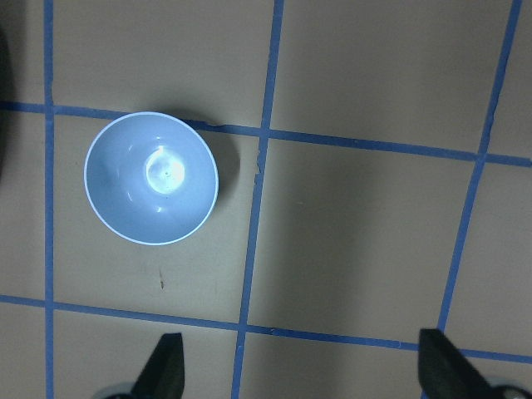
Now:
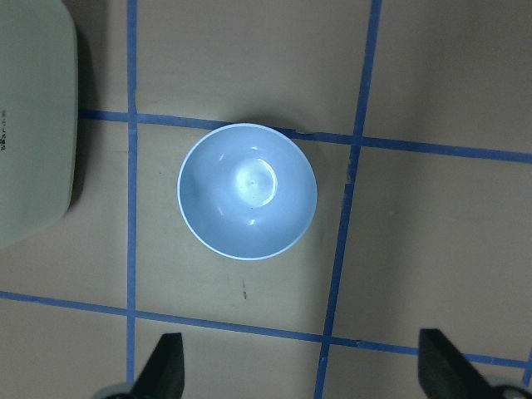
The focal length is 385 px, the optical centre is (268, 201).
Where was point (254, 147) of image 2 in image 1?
[162, 136]
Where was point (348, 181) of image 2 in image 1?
[258, 172]
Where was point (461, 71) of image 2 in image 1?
[356, 69]
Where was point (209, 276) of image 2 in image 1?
[126, 266]
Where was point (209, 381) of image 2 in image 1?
[128, 373]
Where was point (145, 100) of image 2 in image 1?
[61, 92]
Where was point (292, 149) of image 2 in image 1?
[195, 137]
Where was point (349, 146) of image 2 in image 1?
[257, 138]
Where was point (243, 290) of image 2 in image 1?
[161, 279]
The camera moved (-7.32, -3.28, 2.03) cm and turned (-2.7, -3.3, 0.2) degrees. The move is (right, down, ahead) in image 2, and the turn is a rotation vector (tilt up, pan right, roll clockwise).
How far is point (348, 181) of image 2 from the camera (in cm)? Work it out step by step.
Same point in image 1: (258, 172)
Lens distortion: small
With the camera's turn undone = (258, 172) rotated by (2.7, 3.3, -0.2) degrees = (280, 154)
Shift in x = 280 - 348 = -68 px
Pixels from centre = 280 - 268 = 12 px
Depth = (focal length * move right - pixels from centre * move ahead) / shift = (385 * (-7.32) - 12 * 2.03) / (-68) = (-2818.2 - 24.36) / (-68) = -2842.56 / (-68) = 41.8 cm
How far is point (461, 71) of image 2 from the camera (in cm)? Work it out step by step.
Same point in image 1: (356, 69)
Lens distortion: small
With the camera's turn undone = (356, 69) rotated by (2.7, 3.3, -0.2) degrees = (381, 46)
Shift in x = 381 - 461 = -80 px
Pixels from centre = 381 - 268 = 113 px
Depth = (focal length * move right - pixels from centre * move ahead) / shift = (385 * (-7.32) - 113 * 2.03) / (-80) = (-2818.2 - 229.39) / (-80) = -3047.59 / (-80) = 38.1 cm
